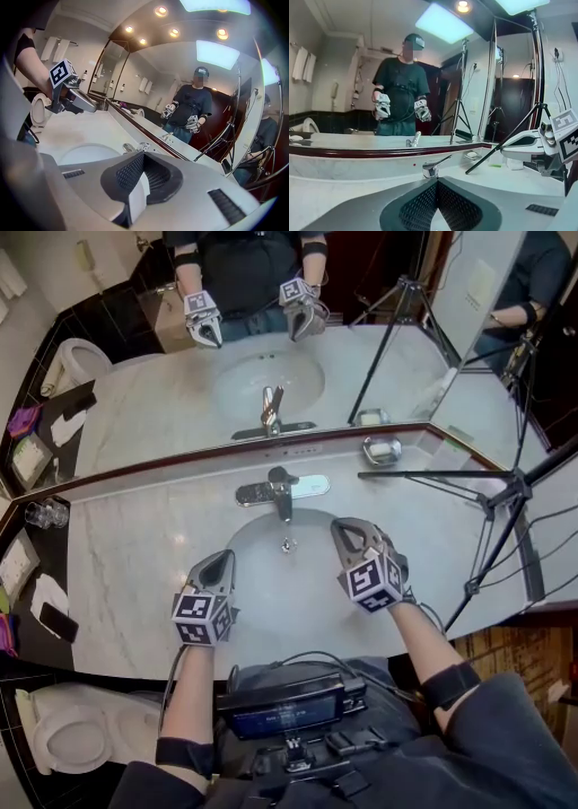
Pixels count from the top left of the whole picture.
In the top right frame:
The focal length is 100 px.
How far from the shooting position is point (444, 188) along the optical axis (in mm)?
83

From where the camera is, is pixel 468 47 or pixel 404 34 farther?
pixel 404 34

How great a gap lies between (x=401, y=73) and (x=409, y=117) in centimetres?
41.8

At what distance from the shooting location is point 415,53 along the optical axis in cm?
88.6

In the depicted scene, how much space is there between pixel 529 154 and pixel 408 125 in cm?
93.3

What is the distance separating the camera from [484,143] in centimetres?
62.6

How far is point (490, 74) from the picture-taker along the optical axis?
946 millimetres

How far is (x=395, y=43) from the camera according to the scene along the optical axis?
1.67m

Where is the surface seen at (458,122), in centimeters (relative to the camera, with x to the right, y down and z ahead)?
(32.0, 9.3, 127.5)

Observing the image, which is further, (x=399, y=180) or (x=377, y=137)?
(x=377, y=137)

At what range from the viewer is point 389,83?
2.788 ft

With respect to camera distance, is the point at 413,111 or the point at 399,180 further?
the point at 413,111

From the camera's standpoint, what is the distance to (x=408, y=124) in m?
0.97

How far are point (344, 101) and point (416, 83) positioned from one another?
50.43 inches

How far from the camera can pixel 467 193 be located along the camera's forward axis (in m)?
0.07

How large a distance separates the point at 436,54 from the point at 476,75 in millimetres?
1052

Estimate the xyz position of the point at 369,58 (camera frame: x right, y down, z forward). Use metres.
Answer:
(-1.275, -1.171, 1.761)
